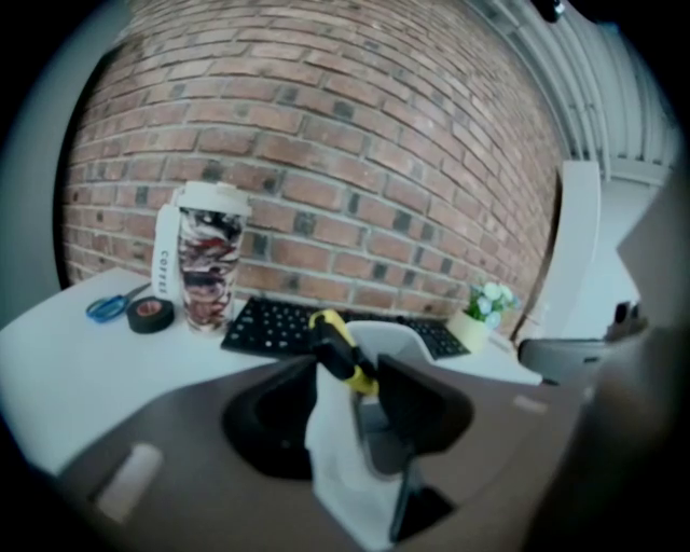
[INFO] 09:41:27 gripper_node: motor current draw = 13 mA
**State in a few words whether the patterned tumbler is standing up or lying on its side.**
Standing upright

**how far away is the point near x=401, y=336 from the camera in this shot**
16.7 centimeters.

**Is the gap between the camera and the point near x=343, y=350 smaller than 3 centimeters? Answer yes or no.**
No.

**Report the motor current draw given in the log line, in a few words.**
13 mA

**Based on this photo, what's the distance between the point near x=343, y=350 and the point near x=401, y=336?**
11.5 centimeters.

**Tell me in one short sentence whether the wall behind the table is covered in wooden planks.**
No, the wall is brick.

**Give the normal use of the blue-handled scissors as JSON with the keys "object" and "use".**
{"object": "scissors", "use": "cutting paper, tape and other thin materials"}

